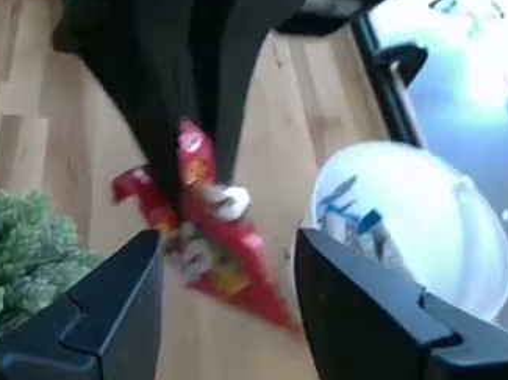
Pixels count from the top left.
- claw tip to the round white plastic bucket seen at x=446, y=233 distance: 35.0 centimeters.
